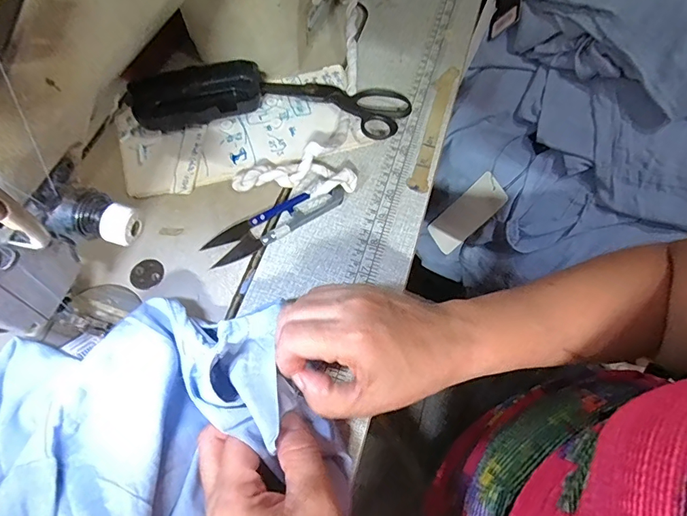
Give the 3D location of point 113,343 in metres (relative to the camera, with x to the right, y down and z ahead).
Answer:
(-0.140, 0.052, 0.267)

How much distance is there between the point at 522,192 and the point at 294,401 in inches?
15.20

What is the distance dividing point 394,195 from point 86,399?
0.261 meters

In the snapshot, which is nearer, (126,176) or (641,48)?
(126,176)

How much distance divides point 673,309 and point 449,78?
0.281 meters

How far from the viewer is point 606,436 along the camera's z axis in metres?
0.241

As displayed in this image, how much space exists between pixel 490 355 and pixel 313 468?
124 millimetres

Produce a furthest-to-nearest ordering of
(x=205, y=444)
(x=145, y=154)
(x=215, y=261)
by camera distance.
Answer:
(x=145, y=154) → (x=215, y=261) → (x=205, y=444)

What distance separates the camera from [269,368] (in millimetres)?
260

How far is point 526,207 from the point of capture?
51.8 cm

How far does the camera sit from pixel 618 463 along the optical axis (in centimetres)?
22.2

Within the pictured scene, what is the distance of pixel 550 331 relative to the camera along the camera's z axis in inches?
11.24

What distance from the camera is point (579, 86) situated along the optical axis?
48.3 cm

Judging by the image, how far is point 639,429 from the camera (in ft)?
0.737

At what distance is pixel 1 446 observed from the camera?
10.19 inches

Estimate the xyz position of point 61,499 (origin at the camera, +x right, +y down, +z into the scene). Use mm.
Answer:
(-138, 118, 214)

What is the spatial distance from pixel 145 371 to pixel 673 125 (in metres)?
0.520

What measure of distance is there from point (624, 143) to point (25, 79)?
0.513m

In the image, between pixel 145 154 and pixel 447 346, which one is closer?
pixel 447 346

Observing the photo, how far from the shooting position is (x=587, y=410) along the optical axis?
1.091ft

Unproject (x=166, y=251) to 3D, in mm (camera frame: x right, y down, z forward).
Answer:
(-137, -5, 339)

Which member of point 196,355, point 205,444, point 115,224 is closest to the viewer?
point 115,224

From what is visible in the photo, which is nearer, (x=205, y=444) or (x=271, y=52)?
(x=205, y=444)
